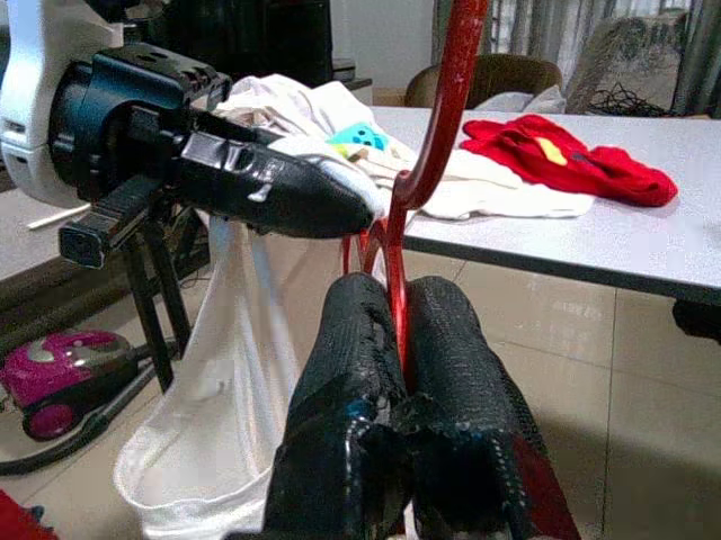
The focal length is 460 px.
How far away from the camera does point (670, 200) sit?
506 millimetres

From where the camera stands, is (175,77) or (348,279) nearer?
(348,279)

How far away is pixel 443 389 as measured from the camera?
0.063 m

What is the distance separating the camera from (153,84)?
0.151 metres

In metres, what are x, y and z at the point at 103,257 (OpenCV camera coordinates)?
(-0.075, -0.001, 0.133)

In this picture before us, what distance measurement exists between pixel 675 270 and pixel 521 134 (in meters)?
0.294

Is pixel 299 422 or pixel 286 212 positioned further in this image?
pixel 286 212

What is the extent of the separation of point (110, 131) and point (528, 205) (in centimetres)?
42.8

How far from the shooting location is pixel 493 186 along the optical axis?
510 millimetres

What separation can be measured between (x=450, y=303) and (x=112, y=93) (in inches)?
5.39

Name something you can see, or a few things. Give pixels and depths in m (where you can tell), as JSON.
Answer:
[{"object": "pink vacuum", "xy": [56, 377], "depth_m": 1.056}, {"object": "red hanger", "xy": [434, 147]}]

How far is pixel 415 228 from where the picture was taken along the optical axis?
0.450 metres

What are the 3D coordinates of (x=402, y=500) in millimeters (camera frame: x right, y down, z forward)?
(6, 33, 62)

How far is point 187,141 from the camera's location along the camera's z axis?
0.156 metres

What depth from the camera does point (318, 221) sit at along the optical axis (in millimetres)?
153

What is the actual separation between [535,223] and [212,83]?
369mm

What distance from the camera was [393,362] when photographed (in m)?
0.066

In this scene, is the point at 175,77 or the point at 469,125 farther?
the point at 469,125
